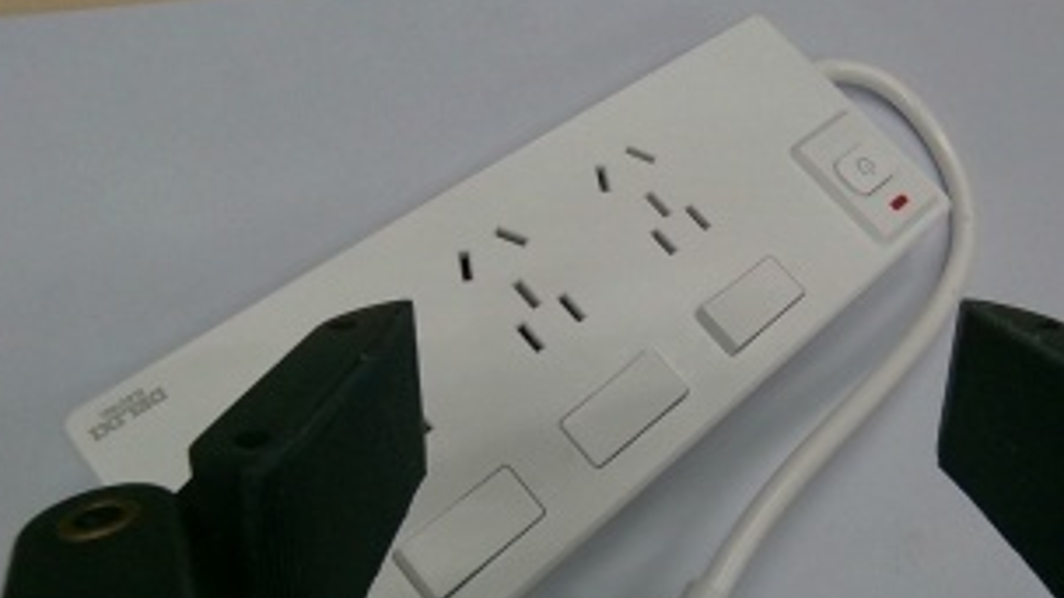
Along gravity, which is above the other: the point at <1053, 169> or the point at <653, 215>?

point at <653, 215>

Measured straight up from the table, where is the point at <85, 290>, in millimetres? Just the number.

0

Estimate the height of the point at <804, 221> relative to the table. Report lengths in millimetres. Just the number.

24

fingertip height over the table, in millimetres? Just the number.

87

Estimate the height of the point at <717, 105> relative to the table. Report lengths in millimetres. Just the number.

25

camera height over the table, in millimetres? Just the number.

186

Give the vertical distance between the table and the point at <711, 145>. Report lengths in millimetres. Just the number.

24

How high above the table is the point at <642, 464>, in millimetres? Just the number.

24

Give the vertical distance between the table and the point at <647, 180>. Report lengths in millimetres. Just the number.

24

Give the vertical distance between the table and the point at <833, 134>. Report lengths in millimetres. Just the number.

27

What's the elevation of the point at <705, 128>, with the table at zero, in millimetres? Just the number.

25

